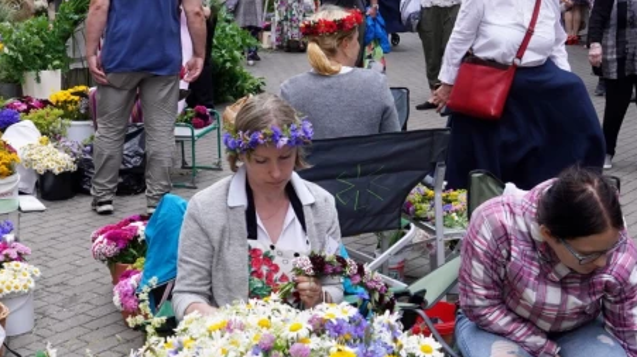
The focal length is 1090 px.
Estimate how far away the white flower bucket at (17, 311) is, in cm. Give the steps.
Edges: (16, 293), (16, 336)
Real span ≈ 20.2 cm
Apparent span = 336 - 293 = 43 px
Depth = focal length × real span / apparent span = 1090 × 20.2 / 43 = 512.0 cm
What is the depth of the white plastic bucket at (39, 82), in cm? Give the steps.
Edges: (21, 84), (61, 84)
Real span ≈ 35.6 cm
Apparent span = 61 - 21 = 40 px
Depth = focal length × real span / apparent span = 1090 × 35.6 / 40 = 970.1 cm
